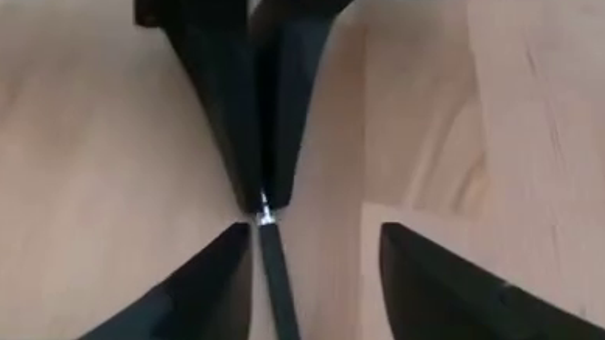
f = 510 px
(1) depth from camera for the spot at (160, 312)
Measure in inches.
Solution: Maybe 2.6 in.
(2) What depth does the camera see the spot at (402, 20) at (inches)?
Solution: Its depth is about 8.7 in.
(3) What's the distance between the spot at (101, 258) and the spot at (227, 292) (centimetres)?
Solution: 8.6 cm
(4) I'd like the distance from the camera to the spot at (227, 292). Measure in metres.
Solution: It's 0.074 m away.
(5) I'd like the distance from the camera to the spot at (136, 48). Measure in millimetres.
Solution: The spot at (136, 48) sits about 183 mm away.
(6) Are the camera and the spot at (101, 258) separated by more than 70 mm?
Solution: yes
